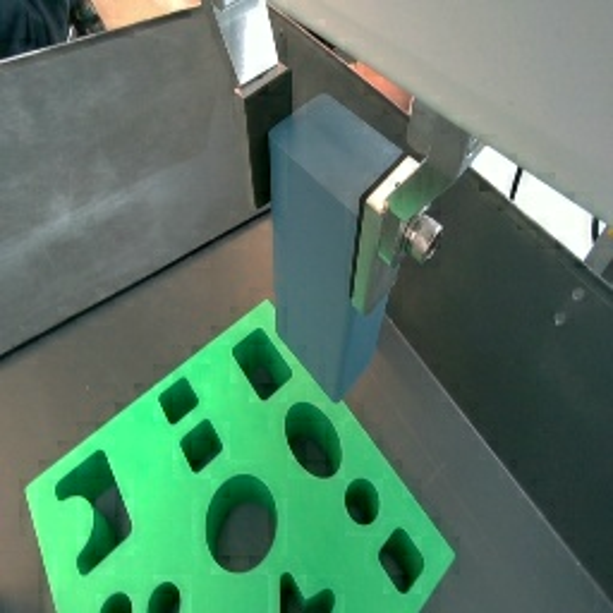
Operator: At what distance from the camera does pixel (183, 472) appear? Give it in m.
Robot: 0.288 m
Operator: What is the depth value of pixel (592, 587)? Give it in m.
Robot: 0.302 m
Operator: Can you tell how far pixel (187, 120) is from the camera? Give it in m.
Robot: 0.461 m
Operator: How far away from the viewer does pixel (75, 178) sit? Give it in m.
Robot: 0.412 m
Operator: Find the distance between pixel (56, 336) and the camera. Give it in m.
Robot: 0.403 m
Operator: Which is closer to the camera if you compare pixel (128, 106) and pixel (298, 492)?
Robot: pixel (298, 492)
